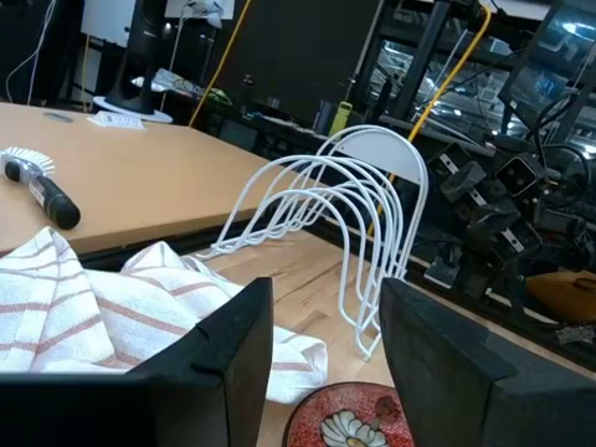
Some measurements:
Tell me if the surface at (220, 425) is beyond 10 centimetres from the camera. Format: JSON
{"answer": false}
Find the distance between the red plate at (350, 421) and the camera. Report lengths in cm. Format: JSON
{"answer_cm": 34.7}
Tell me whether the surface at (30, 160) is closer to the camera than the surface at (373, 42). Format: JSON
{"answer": true}
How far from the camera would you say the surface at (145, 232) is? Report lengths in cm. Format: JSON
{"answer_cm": 62.5}
